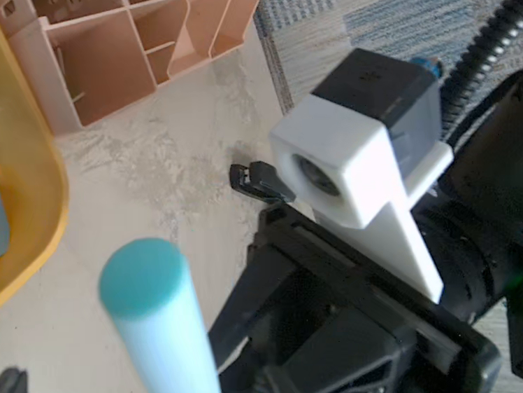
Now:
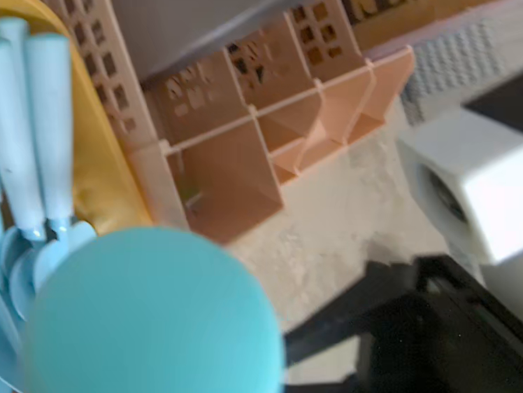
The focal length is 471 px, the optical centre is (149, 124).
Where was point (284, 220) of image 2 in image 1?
[159, 123]
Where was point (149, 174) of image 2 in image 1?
[33, 57]
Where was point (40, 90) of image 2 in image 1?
out of view
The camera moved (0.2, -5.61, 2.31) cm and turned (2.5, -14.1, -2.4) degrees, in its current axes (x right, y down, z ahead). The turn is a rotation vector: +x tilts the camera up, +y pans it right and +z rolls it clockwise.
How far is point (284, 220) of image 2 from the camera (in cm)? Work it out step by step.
Same point in image 1: (159, 123)
Lens distortion: small, but non-square pixels can throw off triangulation
Estimated depth: about 44.0 cm
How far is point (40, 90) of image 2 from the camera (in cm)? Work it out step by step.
Same point in image 1: out of view, so can't triangulate
Estimated depth: about 25.8 cm
